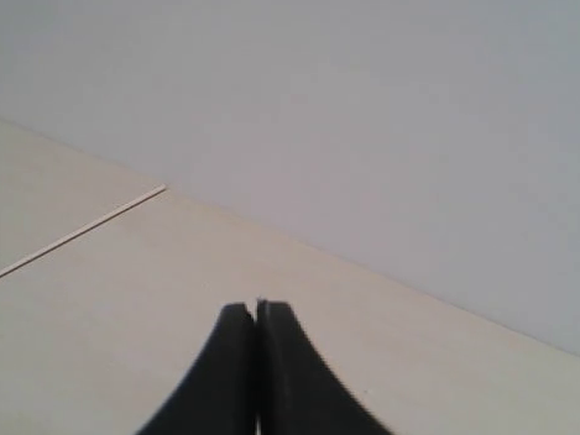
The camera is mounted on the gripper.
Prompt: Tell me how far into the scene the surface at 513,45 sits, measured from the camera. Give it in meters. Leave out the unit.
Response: 0.565

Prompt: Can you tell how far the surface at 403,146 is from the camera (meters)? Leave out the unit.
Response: 0.640

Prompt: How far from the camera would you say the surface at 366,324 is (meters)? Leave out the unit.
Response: 0.615

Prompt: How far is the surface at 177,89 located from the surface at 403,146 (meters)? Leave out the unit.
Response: 0.267

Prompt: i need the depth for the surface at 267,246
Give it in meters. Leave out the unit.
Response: 0.715

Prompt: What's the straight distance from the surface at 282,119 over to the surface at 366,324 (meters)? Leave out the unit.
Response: 0.236

